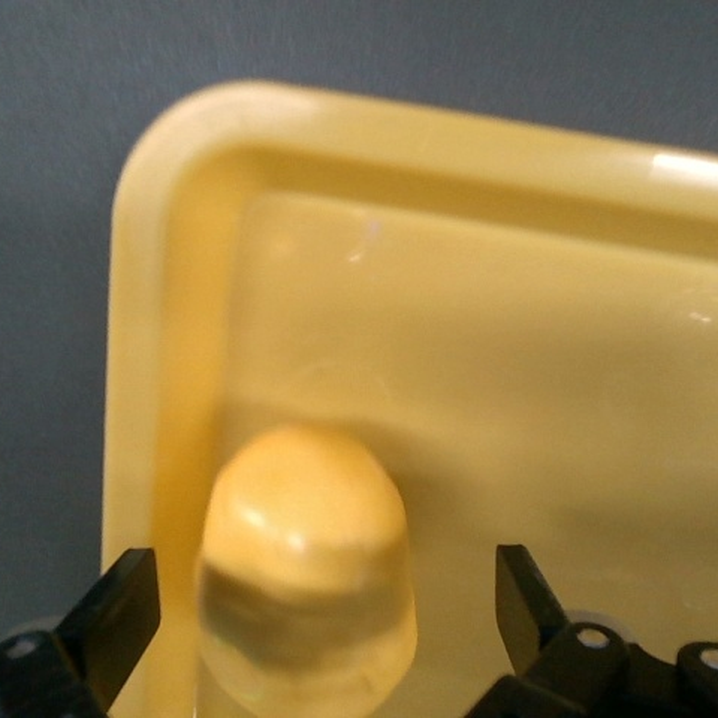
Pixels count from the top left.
> How far must the end effector travel sideways and vertically to aim directly at the potato @ <305, 561>, in centimeters?
left: 0.4 and up: 1.7
